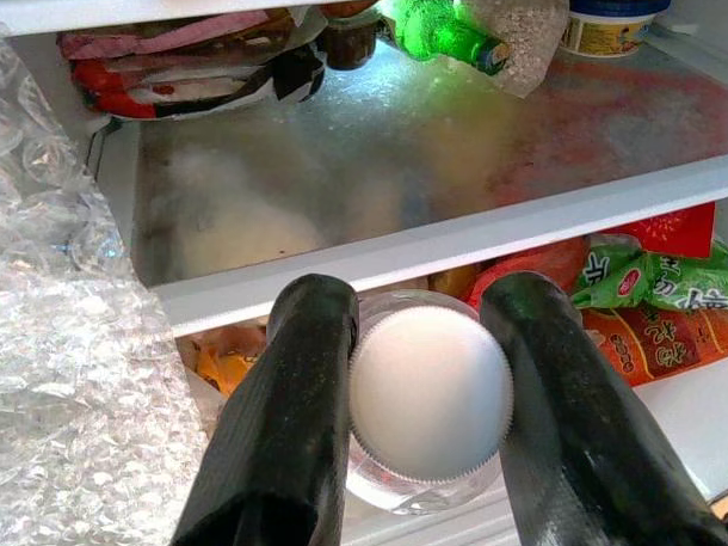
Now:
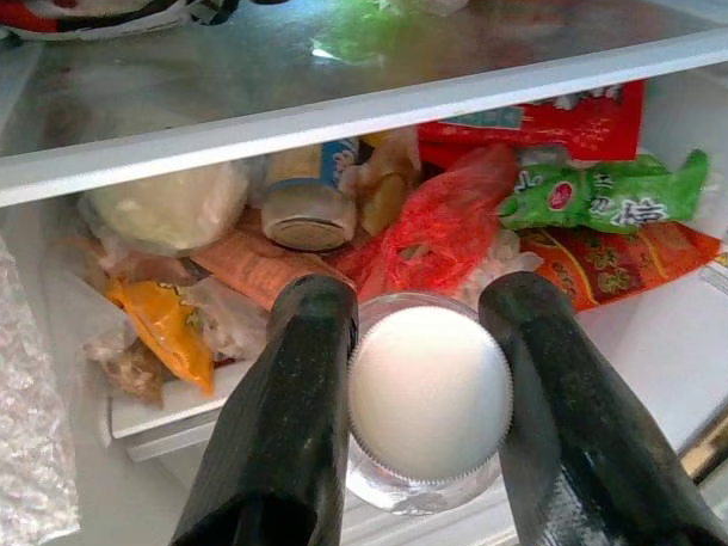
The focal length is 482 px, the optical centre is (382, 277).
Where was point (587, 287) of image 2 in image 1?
[644, 360]
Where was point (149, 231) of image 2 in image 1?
hidden
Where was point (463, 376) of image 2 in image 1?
moved
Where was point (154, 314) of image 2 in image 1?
hidden
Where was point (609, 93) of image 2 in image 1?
hidden
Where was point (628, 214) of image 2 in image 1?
[693, 300]
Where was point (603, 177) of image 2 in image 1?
[670, 262]
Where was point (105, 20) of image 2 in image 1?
[199, 104]
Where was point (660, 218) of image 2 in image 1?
[725, 307]
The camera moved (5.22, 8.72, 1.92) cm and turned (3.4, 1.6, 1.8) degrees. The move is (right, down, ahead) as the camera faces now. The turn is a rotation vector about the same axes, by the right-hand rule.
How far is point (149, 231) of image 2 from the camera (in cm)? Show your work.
In image 1: hidden, so can't triangulate
Depth by eye ≈ 35.9 cm
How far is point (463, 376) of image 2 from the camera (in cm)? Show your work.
In image 1: it moved, so can't triangulate
Depth by eye ≈ 7.9 cm
